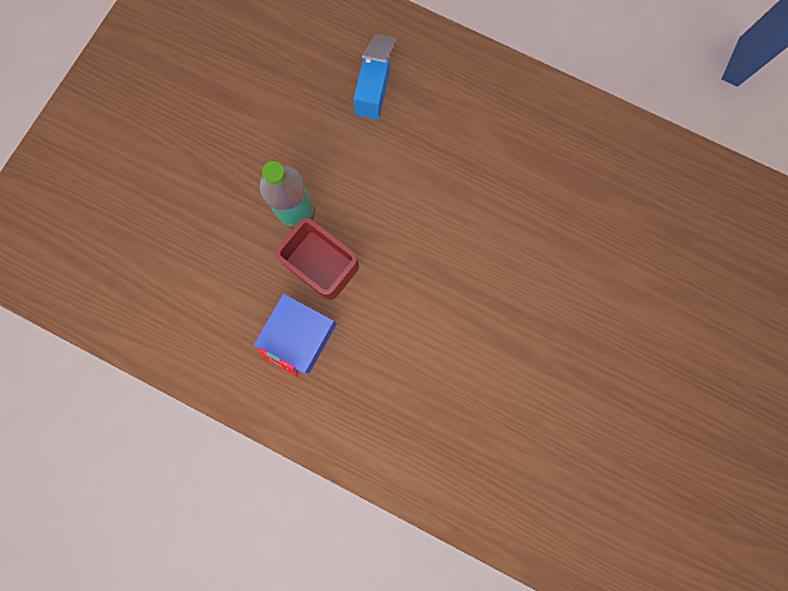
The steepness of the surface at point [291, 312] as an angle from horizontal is 0°.
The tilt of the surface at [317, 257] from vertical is 90°.
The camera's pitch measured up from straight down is 9°.
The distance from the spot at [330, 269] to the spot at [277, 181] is 0.191 m.
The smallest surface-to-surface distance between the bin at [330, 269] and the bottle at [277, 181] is 0.007 m.
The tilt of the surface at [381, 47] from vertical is 55°.
